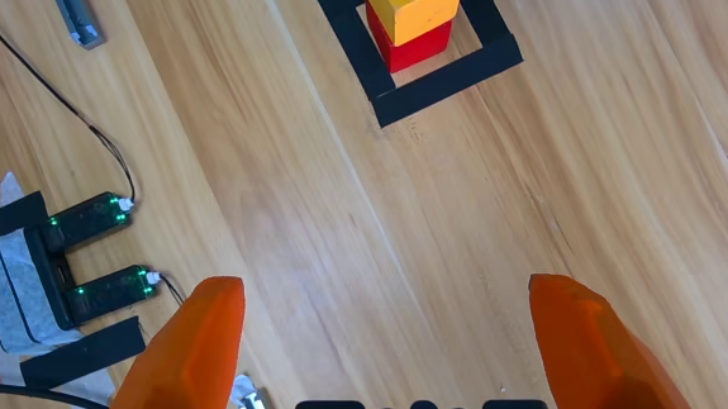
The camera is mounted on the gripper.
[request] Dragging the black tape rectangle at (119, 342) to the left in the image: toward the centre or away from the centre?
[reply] away from the centre
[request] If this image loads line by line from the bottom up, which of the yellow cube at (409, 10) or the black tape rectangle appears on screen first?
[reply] the black tape rectangle
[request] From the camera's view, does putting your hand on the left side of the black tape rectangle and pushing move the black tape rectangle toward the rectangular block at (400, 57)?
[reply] yes
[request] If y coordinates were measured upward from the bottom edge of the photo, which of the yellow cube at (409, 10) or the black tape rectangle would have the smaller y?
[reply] the black tape rectangle
